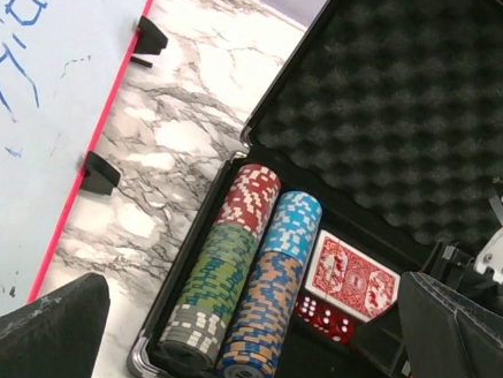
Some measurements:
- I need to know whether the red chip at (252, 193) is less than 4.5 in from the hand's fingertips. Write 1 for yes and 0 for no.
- 0
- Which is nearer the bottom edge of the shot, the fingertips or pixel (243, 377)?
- Pixel (243, 377) is closer to the bottom edge than the fingertips.
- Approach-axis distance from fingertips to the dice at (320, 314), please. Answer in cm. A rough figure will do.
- Depth-wise, along the approach, the dice at (320, 314) lies in front of the fingers by 12 cm.
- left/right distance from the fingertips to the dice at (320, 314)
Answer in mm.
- The side-to-side move that centers the gripper on the dice at (320, 314) is 41 mm to the right.
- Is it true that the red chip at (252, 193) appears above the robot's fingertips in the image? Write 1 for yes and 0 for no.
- 1.
